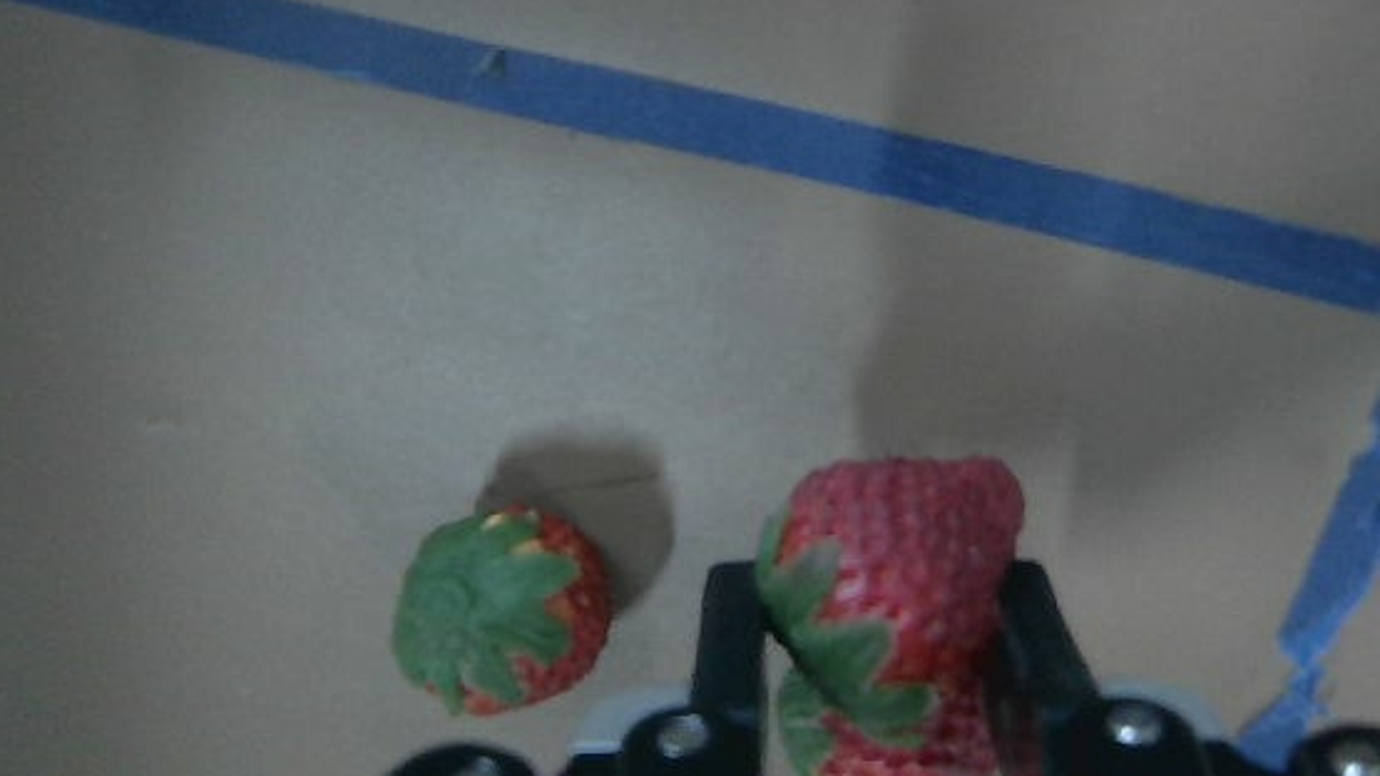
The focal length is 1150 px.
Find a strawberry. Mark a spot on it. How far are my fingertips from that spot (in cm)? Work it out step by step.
Where the fingertips would meet: at (874, 636), depth ≈ 16.0 cm
Strawberry: at (503, 608), depth ≈ 16.5 cm
Forward = object depth - fingertip depth = 16.5 - 16.0 = 0.5 cm
Right of the fingertips ≈ -5.3 cm
Down from the fingertips ≈ -0.3 cm
Total distance = sqrt(forward^2 + right^2 + down^2) = sqrt(0.5^2 + (-5.3)^2 + (-0.3)^2) = 5.3 cm
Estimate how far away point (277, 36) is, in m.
0.169
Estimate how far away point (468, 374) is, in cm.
18.2
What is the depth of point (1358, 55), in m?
0.150
